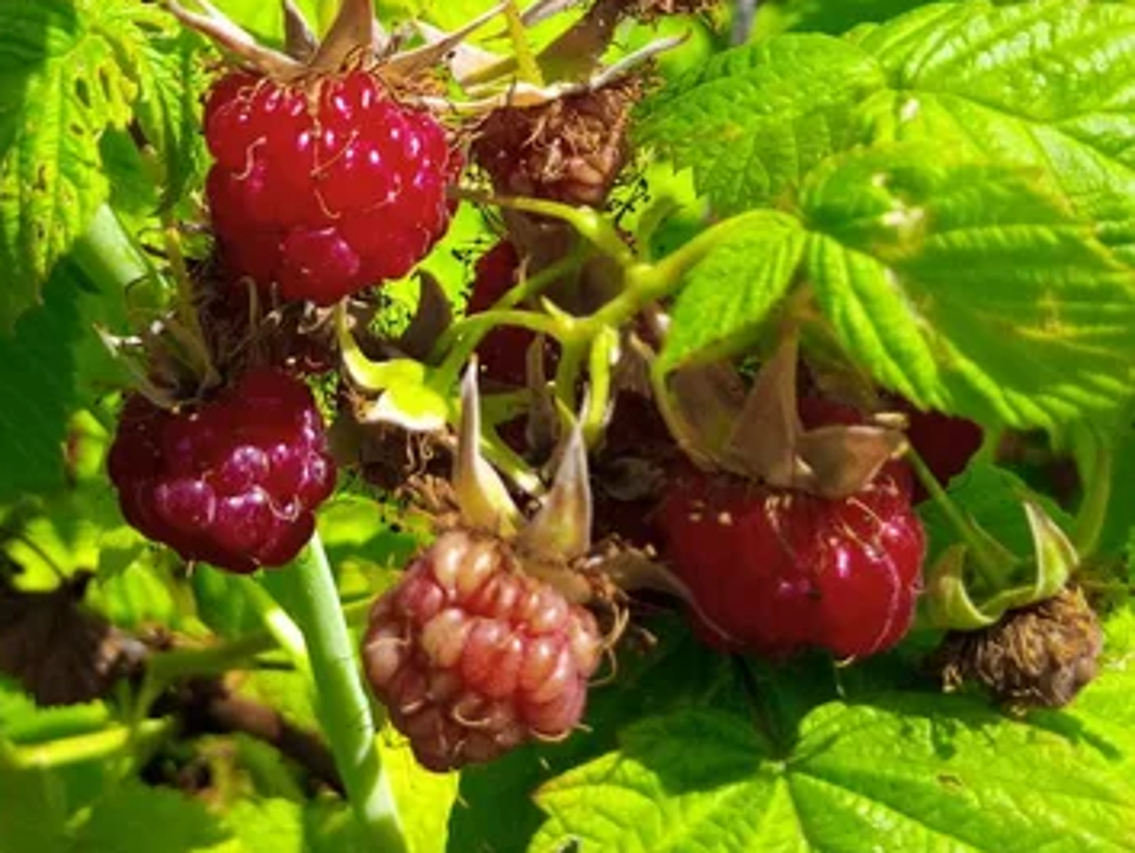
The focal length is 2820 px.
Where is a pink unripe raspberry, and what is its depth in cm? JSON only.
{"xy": [479, 652], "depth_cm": 16.8}
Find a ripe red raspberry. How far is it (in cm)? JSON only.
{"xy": [793, 562], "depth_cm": 17.3}
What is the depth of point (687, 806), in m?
0.182
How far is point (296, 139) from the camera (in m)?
0.175
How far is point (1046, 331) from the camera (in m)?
0.164
